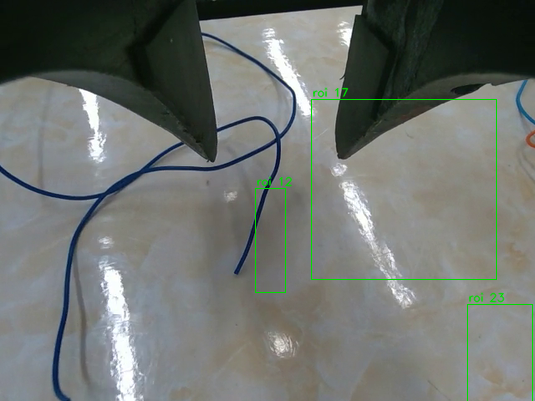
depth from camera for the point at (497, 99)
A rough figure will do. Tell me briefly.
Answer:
9 inches.
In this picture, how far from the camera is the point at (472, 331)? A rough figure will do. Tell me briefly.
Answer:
6 inches or so.
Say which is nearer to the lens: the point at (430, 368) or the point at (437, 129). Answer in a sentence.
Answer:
The closer one is the point at (430, 368).
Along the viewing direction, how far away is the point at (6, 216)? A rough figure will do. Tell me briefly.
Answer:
Depth: 6 inches.
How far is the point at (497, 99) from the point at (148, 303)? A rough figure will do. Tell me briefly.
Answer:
Best guess: 10 inches.
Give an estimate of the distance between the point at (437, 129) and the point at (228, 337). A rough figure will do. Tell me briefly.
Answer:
Around 7 inches, point to point.
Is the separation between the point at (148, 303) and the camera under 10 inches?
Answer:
yes
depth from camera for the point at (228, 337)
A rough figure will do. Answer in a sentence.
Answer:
It's about 5 inches away.
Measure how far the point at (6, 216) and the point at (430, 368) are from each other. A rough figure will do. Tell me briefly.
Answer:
Straight line: 8 inches.
